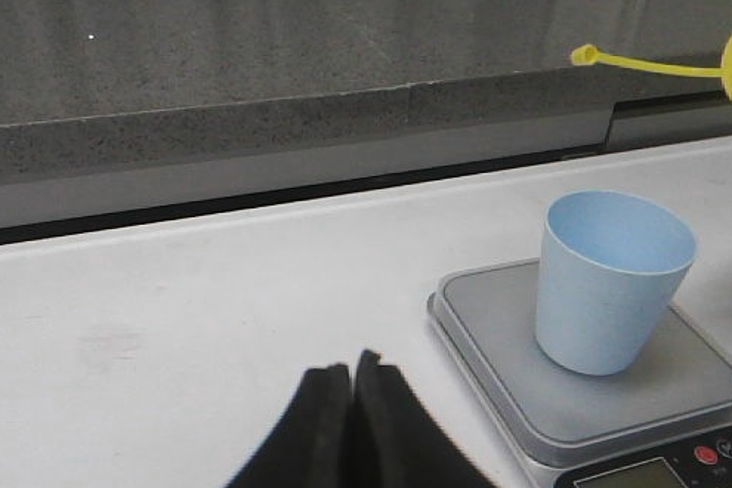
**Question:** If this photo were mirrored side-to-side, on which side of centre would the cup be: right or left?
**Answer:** left

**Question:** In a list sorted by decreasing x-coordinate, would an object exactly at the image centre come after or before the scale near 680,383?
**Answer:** after

